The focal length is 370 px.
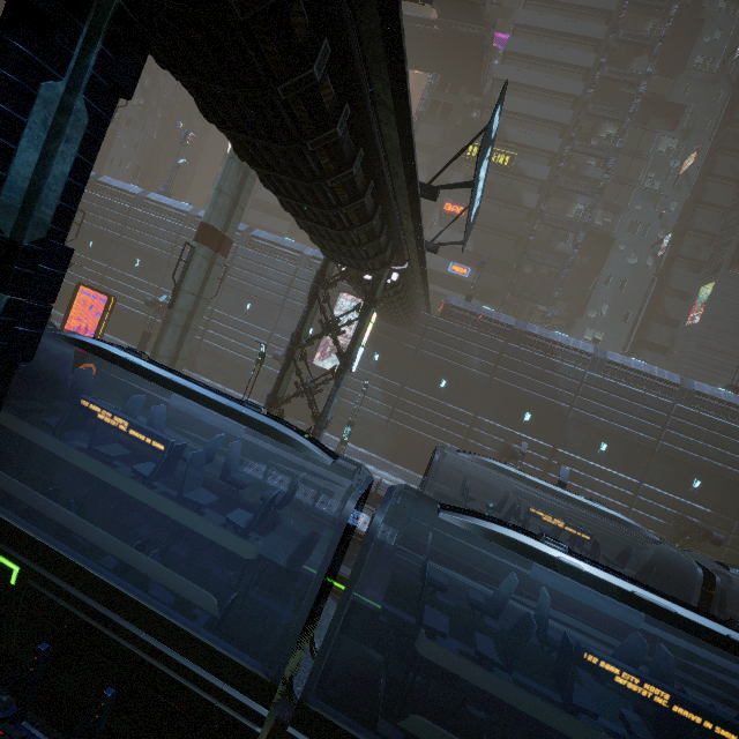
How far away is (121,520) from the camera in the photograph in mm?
7777

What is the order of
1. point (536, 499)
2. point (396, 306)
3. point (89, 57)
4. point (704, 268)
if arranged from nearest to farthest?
point (89, 57) < point (536, 499) < point (396, 306) < point (704, 268)

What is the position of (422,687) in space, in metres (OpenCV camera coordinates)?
(1.00, 6.07, 7.05)

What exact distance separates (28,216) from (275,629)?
7.44 metres

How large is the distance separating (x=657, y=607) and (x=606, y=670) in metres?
1.40

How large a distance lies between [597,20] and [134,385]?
5404cm

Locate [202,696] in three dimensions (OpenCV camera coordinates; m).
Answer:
(-2.41, 4.73, 5.34)

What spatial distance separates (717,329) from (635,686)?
43332 mm

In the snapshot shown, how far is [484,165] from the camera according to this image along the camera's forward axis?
1194cm

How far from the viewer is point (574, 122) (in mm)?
37781

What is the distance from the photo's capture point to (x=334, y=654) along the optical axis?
7012 mm

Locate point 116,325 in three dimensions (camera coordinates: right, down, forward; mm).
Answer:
(-23772, -4170, 34656)

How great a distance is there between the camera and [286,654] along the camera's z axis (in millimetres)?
5141

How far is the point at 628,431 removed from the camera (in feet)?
85.6

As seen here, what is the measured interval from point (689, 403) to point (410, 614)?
96.3 feet

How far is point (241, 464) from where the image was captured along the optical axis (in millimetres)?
15812

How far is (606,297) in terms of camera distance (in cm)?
3838

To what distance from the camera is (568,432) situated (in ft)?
88.5

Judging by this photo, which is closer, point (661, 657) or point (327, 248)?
point (661, 657)

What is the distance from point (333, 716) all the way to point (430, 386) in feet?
81.3

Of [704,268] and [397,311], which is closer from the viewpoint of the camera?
[397,311]

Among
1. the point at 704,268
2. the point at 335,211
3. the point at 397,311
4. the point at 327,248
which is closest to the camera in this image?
the point at 335,211

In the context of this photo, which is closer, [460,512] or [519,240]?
[460,512]
